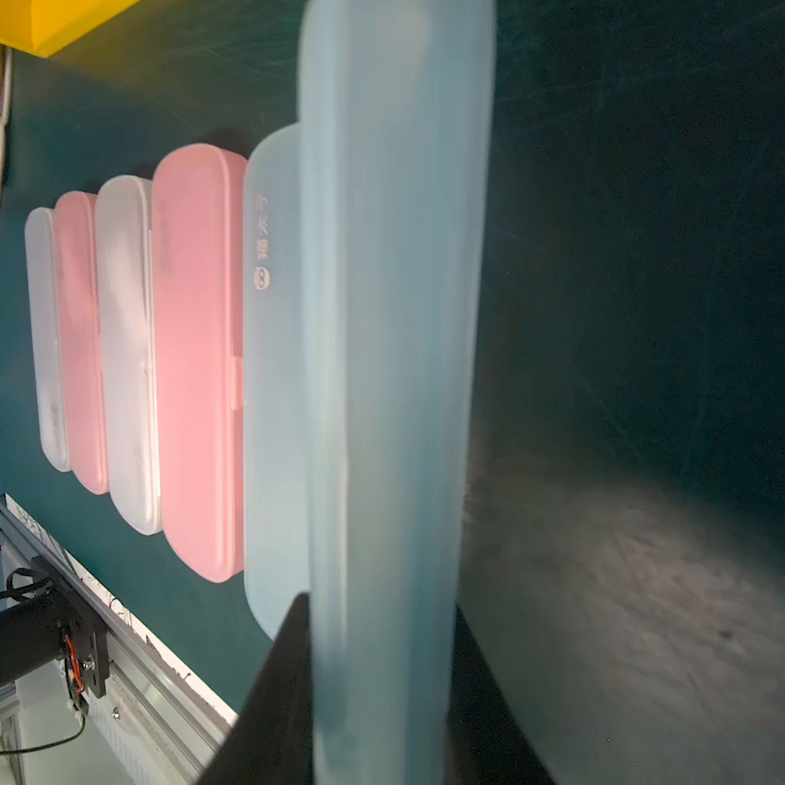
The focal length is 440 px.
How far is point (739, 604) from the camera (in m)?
0.11
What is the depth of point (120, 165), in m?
0.30
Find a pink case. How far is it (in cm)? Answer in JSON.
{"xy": [199, 175], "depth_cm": 21.8}
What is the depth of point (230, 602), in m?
0.27
